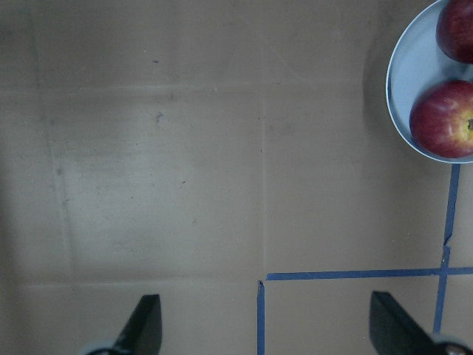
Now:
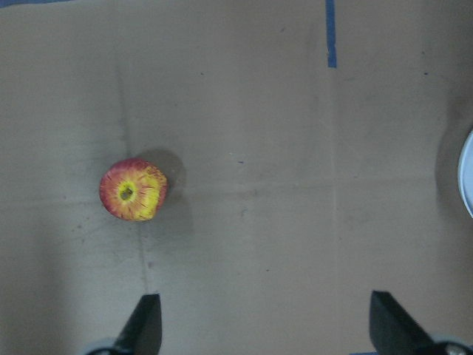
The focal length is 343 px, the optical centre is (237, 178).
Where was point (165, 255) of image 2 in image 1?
[76, 162]
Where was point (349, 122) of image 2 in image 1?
[271, 20]
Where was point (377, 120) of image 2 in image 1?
[302, 20]
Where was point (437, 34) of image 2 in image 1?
out of view
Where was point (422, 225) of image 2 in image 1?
[347, 139]
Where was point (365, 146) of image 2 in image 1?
[289, 48]
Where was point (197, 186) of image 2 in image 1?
[108, 86]
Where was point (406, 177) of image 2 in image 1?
[332, 85]
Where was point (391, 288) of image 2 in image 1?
[313, 207]
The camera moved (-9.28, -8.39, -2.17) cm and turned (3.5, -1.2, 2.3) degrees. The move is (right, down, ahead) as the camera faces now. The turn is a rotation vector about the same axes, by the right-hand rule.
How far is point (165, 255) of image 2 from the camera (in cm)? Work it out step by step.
Match in image 1: (76, 162)
Lens distortion: small
With the camera's turn undone = (76, 162) rotated by (-3.5, 1.2, -2.3) degrees = (85, 189)
Disparity in x = 85 − 165 = -80 px
Pixels from centre = 85 − 237 = -152 px
Depth = (focal length × move right − pixels from centre × move ahead) / disparity = (343 × (-9.28) − (-152) × (-2.17)) / (-80) = (-3183.04 − 329.84) / (-80) = -3512.88 / (-80) = 43.9 cm
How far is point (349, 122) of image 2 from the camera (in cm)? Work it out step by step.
Match in image 1: (271, 20)
Lens distortion: small
With the camera's turn undone = (271, 20) rotated by (-3.5, 1.2, -2.3) degrees = (271, 43)
Disparity in y = 43 − 122 = -79 px
Pixels from centre = 43 − 178 = -135 px
Depth = (focal length × move down − pixels from centre × move ahead) / disparity = (343 × (-8.39) − (-135) × (-2.17)) / (-79) = (-2877.77 − 292.95) / (-79) = -3170.72 / (-79) = 40.1 cm
